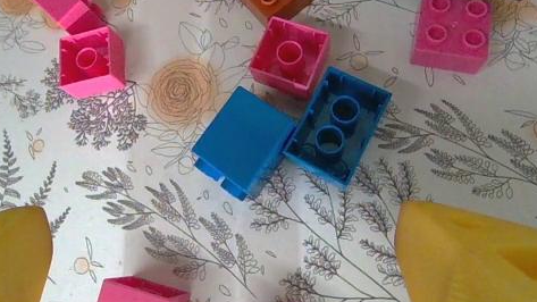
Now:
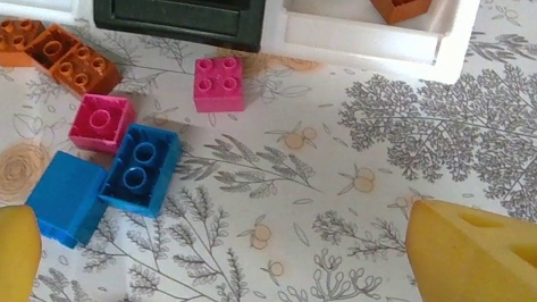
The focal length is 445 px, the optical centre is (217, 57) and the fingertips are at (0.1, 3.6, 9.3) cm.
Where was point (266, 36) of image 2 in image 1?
out of view
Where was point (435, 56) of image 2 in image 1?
out of view
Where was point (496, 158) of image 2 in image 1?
out of view
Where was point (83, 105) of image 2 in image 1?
[269, 30]
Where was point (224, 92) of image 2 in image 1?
[463, 49]
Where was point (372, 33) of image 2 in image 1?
out of view
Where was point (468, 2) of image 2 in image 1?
out of view
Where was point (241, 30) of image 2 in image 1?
out of view
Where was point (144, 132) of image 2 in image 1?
[345, 81]
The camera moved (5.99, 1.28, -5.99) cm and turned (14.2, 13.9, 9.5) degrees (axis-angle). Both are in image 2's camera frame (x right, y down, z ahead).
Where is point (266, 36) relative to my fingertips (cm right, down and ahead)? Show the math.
In image 1: out of view, so can't triangulate
Estimated depth ≈ 28.5 cm
Right of the camera = (x - centre x) · depth / focal length = (266 - 217) · 28.5 / 445 = 3.1 cm
Down from the camera = (y - centre y) · depth / focal length = (36 - 57) · 28.5 / 445 = -1.3 cm
From the fingertips = (right, down, depth) - fingertips = (3.1, -1.3, 28.5) - (0.1, 3.6, 9.3) = (3.0, -4.9, 19.2) cm
Between the fingers? no
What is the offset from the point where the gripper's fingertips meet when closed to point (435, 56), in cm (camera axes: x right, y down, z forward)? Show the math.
In image 1: out of view, so can't triangulate
Estimated depth ≈ 26.2 cm
Right of the camera = (x - centre x) · depth / focal length = (435 - 217) · 26.2 / 445 = 12.8 cm
Down from the camera = (y - centre y) · depth / focal length = (56 - 57) · 26.2 / 445 = -0.1 cm
From the fingertips = (right, down, depth) - fingertips = (12.8, -0.1, 26.2) - (0.1, 3.6, 9.3) = (12.7, -3.7, 16.9) cm
Between the fingers? no
